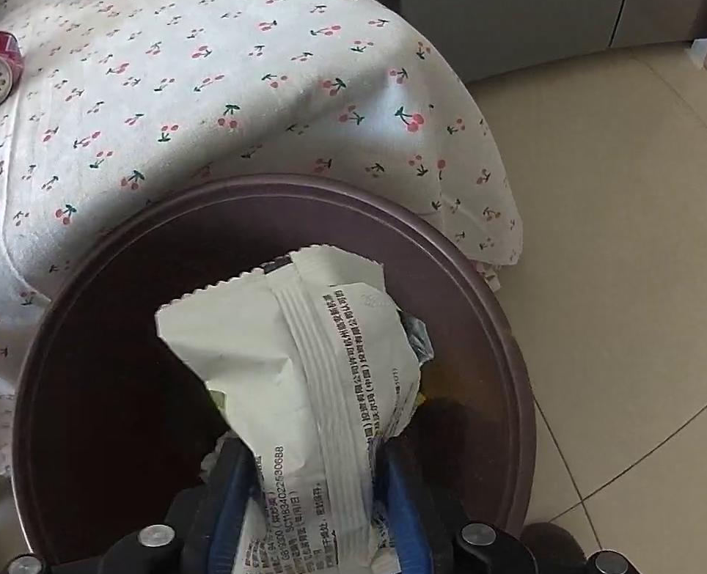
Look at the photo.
depth of the surface at column 659, row 404
[mm] Reply in plain English. Roughly 422 millimetres from the viewpoint.
Depth estimate for the surface at column 392, row 477, please. [mm] Reply in plain English. The depth is 98 millimetres.
What's the distance from my viewpoint to the surface at column 314, row 374? [mm] Reply in plain English. Somewhere near 106 millimetres.
